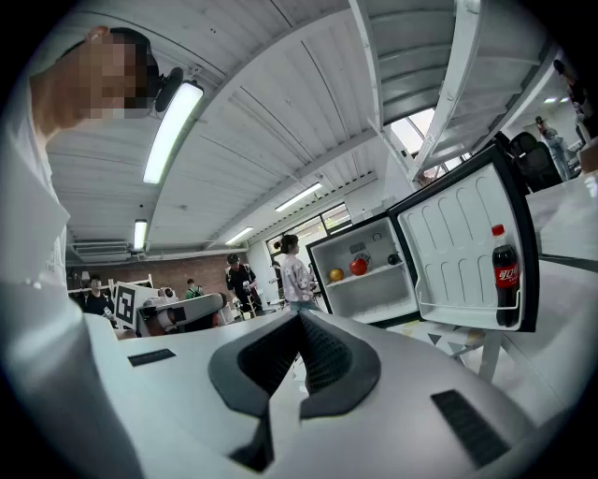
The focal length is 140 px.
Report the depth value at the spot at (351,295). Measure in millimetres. 730 mm
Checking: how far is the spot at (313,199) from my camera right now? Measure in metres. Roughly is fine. 4.09 m
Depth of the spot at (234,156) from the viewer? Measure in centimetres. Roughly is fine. 179 cm
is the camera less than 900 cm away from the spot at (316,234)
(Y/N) Y
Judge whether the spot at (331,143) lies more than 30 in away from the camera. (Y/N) Y
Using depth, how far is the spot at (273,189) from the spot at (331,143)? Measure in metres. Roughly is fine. 1.48 m
